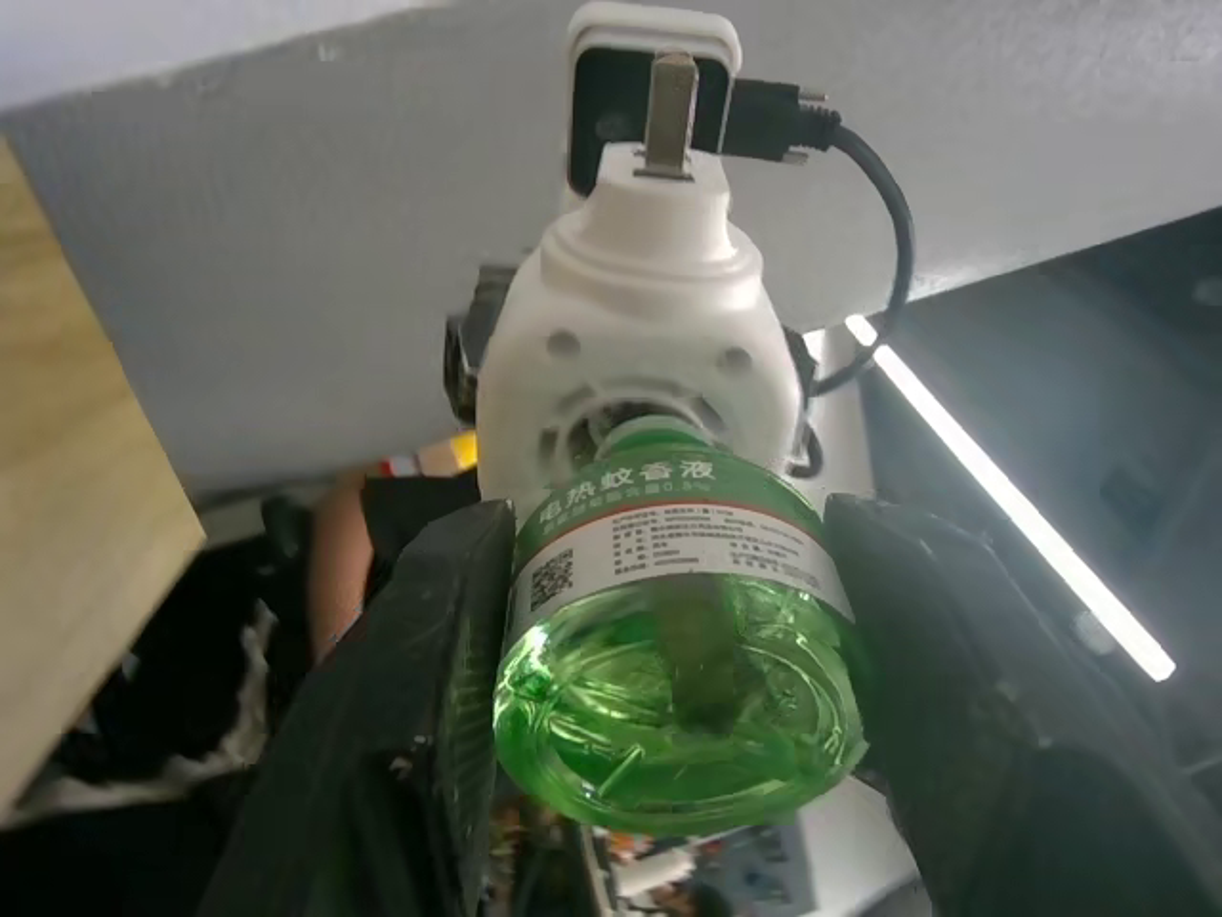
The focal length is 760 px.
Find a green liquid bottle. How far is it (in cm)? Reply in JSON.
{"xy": [676, 696], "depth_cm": 8.1}
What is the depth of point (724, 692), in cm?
8.1
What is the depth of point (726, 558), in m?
0.075
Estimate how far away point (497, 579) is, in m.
0.084
